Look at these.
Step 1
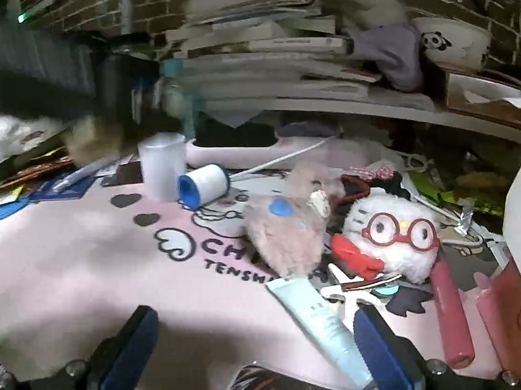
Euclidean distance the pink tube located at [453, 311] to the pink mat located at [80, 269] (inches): 9.4
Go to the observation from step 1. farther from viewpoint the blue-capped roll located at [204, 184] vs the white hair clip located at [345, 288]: blue-capped roll
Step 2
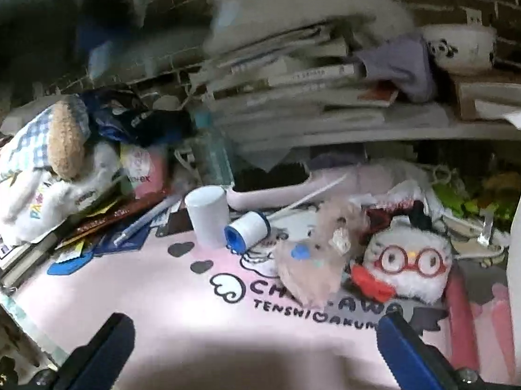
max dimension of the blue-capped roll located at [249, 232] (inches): 1.9
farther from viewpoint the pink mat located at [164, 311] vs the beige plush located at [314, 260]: pink mat
